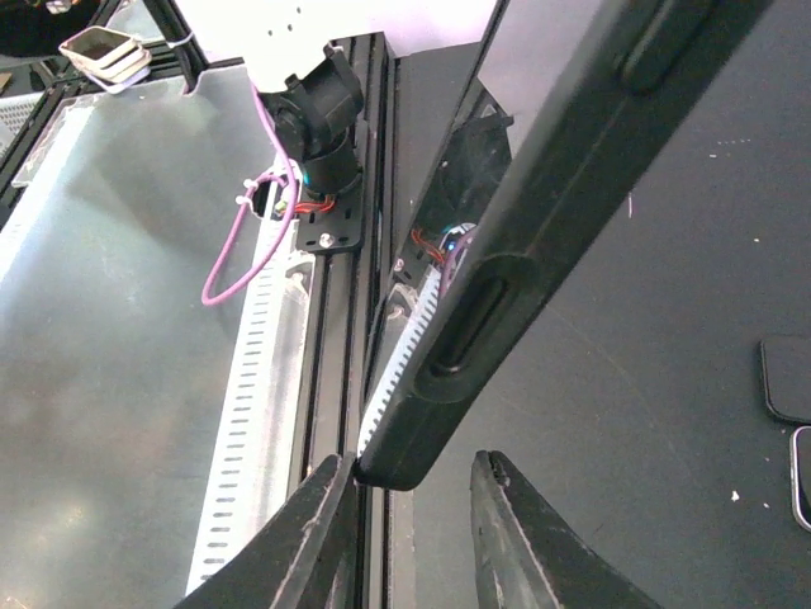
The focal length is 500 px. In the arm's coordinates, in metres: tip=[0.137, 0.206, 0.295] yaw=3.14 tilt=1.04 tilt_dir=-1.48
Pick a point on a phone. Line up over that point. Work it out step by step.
Phone: at (801, 438)
Going straight down, the gripper lands at: (414, 478)
Gap right in the picture ≈ 0.231 m
Gap up in the picture ≈ 0.087 m
Picture right, in the arm's axes = (cos(yaw), sin(yaw)) = (cos(3.14), sin(3.14)) = (-1.000, 0.002)
Picture up, in the arm's axes = (-sin(yaw), cos(yaw)) = (-0.002, -1.000)
Move = gap right × picture right + gap up × picture up = 0.231 × (-1.000, 0.002) + 0.087 × (-0.002, -1.000) = (-0.231, -0.087) m
Target = tip + move = (0.137, 0.206) + (-0.231, -0.087) = (-0.094, 0.119) m
Distance to move = √((-0.231)² + (-0.087)²) = 0.247 m
Lined up already (within 0.02 m)? 0.247 ≥ 0.02, so no
